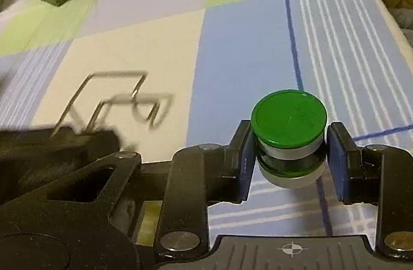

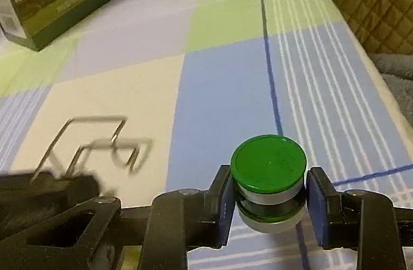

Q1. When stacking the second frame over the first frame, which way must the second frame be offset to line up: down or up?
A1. Up.

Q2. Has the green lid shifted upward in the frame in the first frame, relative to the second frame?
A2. Yes.

